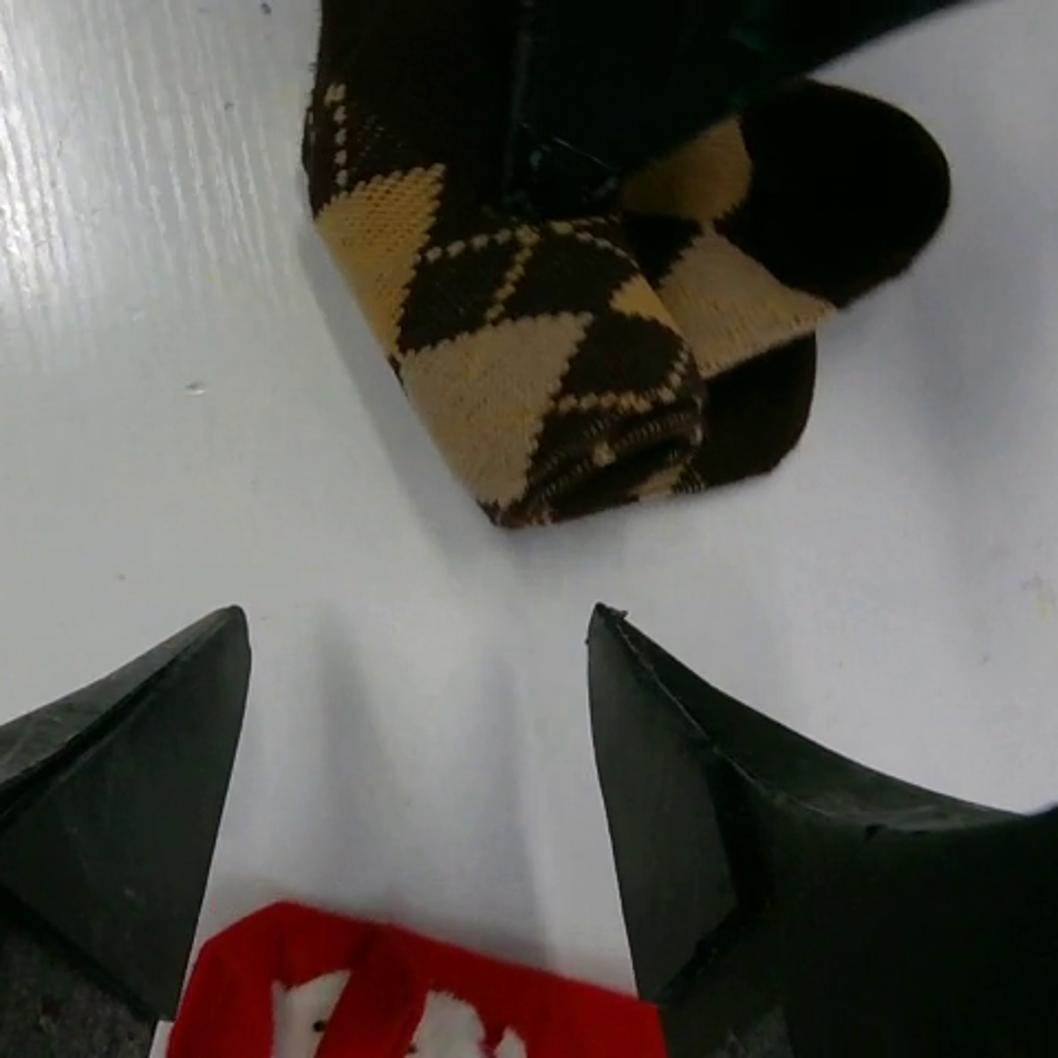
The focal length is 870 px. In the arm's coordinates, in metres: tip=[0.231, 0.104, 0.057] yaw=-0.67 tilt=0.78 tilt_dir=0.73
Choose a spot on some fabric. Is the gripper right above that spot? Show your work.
Fabric: pixel (298, 981)
Spot straight below the gripper: (385, 579)
Offset right in the picture ~ -0.022 m
Offset up in the picture ~ -0.096 m
Picture right, in the arm's axes = (cos(yaw), sin(yaw)) = (cos(-0.67), sin(-0.67)) = (0.784, -0.621)
Picture up, in the arm's axes = (-sin(yaw), cos(yaw)) = (0.621, 0.784)
Move = offset right * picture right + offset up * picture up = -0.022 * (0.784, -0.621) + (-0.096) * (0.621, 0.784) = (-0.077, -0.062) m
Goal = tip + move = (0.231, 0.104) + (-0.077, -0.062) = (0.154, 0.042) m
Length of the move = sqrt((-0.077)**2 + (-0.062)**2) = 0.099 m
Lined up (within 0.02 m)? 0.099 >= 0.02, so no
